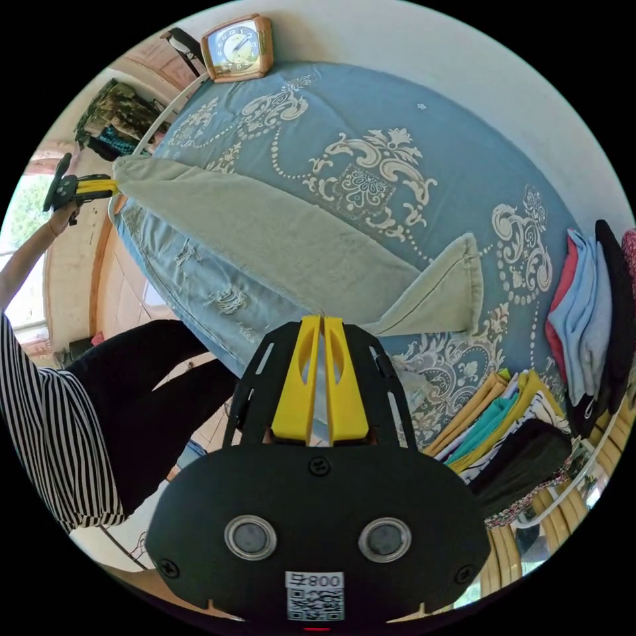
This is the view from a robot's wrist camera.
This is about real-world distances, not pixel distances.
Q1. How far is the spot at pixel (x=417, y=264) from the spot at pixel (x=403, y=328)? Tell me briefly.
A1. About 0.101 meters.

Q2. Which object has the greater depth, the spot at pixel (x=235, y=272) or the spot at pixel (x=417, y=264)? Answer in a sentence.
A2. That would be the spot at pixel (x=235, y=272).

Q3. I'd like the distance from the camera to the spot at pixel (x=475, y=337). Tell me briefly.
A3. 0.242 meters from the camera.

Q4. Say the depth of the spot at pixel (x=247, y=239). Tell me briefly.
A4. Depth: 0.287 meters.

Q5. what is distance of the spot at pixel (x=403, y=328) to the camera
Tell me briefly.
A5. Roughly 0.247 meters from the viewpoint.

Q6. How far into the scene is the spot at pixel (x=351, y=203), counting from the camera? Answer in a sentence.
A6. Its depth is about 0.257 meters.

